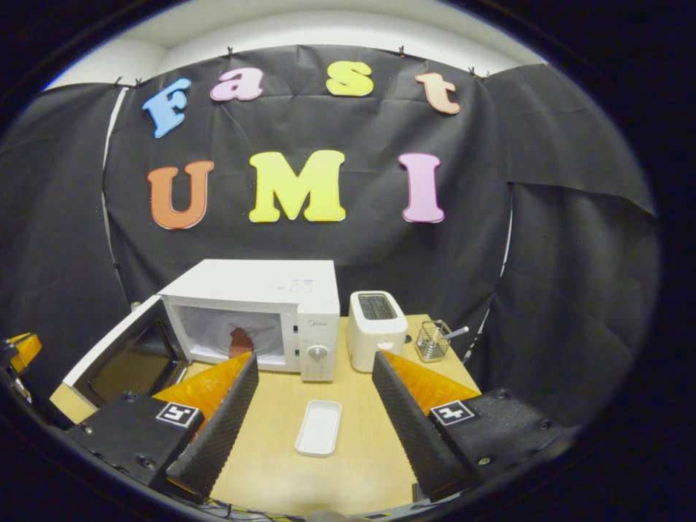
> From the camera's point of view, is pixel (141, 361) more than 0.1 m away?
Yes.
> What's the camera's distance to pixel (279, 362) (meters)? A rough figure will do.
Roughly 0.49 m from the viewpoint.
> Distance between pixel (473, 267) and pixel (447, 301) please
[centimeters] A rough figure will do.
It's about 21 cm.
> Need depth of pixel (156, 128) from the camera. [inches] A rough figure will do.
It's 23 in away.
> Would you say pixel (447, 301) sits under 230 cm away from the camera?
Yes.
